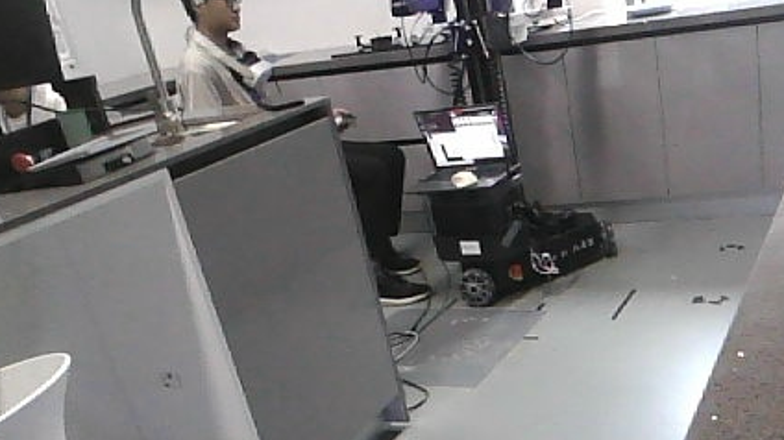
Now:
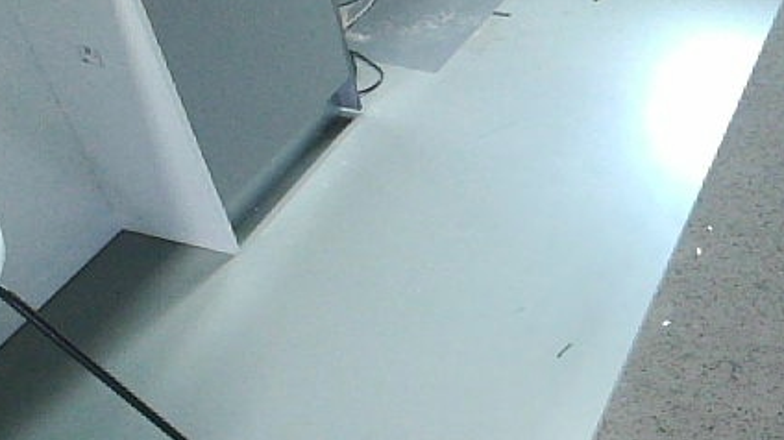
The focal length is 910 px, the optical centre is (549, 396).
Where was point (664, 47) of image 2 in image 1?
[680, 346]
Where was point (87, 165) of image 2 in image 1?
out of view
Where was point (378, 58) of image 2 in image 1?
[423, 381]
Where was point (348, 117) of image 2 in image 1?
[397, 430]
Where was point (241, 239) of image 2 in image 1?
out of view
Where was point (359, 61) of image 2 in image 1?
[407, 386]
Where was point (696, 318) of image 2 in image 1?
[738, 415]
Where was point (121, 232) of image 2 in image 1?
out of view
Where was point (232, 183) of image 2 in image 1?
out of view
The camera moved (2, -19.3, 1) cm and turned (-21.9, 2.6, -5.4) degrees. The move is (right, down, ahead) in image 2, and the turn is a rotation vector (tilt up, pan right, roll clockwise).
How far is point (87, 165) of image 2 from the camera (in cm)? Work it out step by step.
Same point in image 1: out of view, so can't triangulate
Depth ≈ 210.8 cm
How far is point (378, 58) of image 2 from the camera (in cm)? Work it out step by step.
Same point in image 1: (423, 381)
Lens distortion: small
With the camera's turn undone = (423, 381) rotated by (21.9, -2.6, 5.4) degrees = (387, -4)
Shift in y = -4 − 58 = -62 px
Pixels from centre = -4 − 396 = -400 px
Depth = (focal length × move down − pixels from centre × move ahead) / shift = (910 × (-19.3) − (-400) × 1) / (-62) = (-17563 − (-400)) / (-62) = -17163 / (-62) = 276.8 cm
